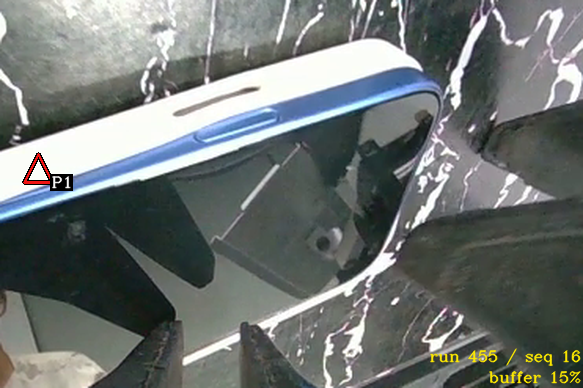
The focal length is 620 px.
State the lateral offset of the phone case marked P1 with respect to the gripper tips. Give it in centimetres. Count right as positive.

-2.8

